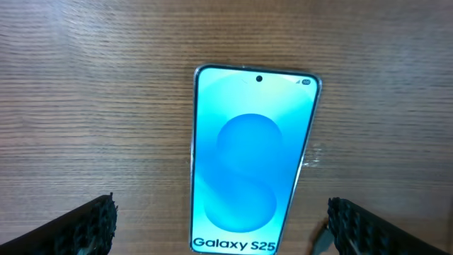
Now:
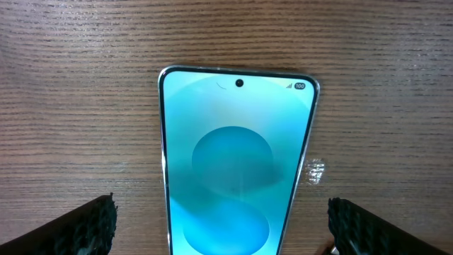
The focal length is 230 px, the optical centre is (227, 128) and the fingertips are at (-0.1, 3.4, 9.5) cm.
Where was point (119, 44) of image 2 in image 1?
[163, 45]
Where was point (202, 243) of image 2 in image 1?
[220, 218]
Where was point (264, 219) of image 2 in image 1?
[272, 196]
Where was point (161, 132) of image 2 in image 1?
[193, 118]
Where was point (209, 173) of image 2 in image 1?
[230, 154]
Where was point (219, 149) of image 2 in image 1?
[240, 133]
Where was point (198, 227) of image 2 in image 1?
[217, 203]
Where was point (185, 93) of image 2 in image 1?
[216, 85]
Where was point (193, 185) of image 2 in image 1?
[217, 165]
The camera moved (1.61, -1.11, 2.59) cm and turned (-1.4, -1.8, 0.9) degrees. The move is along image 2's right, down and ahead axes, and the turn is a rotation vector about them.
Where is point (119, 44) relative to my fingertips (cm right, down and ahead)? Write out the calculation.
Match in image 1: (163, 45)
Lens distortion: small
Corrected for the turn = (163, 45) rotated by (1.4, 1.8, -0.9) degrees = (169, 40)
Shift in x = 169 - 119 = 50 px
Pixels from centre = 169 - 227 = -58 px
Depth = (focal length · move right - pixels from centre · move ahead) / shift = (230 · 1.61 - (-58) · 2.59) / 50 = (370.3 - (-150.22)) / 50 = 520.52 / 50 = 10.4 cm
Right of the camera = (x - centre x) · depth / focal length = (119 - 227) · 10.4 / 230 = -4.9 cm
Down from the camera = (y - centre y) · depth / focal length = (44 - 128) · 10.4 / 230 = -3.8 cm
Offset = (right, down, depth) - fingertips = (-4.9, -3.8, 10.4) - (-0.1, 3.4, 9.5) = (-4.8, -7.2, 0.9) cm
Would the fingertips close on that exact spot? no
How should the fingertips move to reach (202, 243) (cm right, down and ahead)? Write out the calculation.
Match in image 1: (220, 218)
Lens distortion: small
Corrected for the turn = (220, 218) rotated by (1.4, 1.8, -0.9) degrees = (229, 212)
Shift in y = 212 - 243 = -31 px
Pixels from centre = 212 - 128 = 84 px
Depth = (focal length · move down - pixels from centre · move ahead) / shift = (230 · (-1.11) - 84 · 2.59) / (-31) = (-255.3 - 217.56) / (-31) = -472.86 / (-31) = 15.3 cm
Right of the camera = (x - centre x) · depth / focal length = (202 - 227) · 15.3 / 230 = -1.7 cm
Down from the camera = (y - centre y) · depth / focal length = (243 - 128) · 15.3 / 230 = 7.7 cm
Offset = (right, down, depth) - fingertips = (-1.7, 7.7, 15.3) - (-0.1, 3.4, 9.5) = (-1.6, 4.3, 5.8) cm
Would the fingertips close on that exact spot? no
